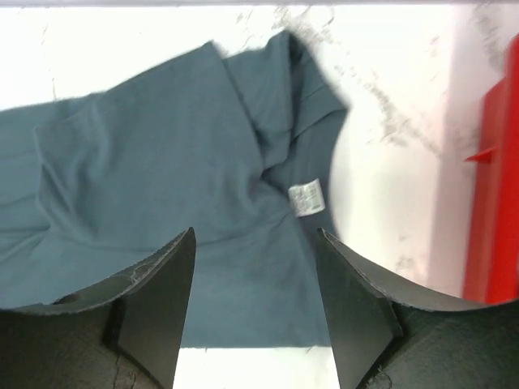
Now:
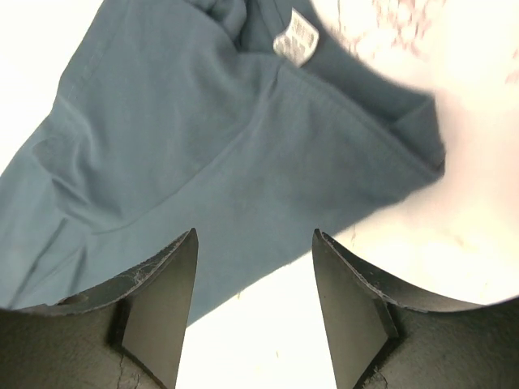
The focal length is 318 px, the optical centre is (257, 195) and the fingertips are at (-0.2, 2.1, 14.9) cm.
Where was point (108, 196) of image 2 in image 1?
[91, 212]
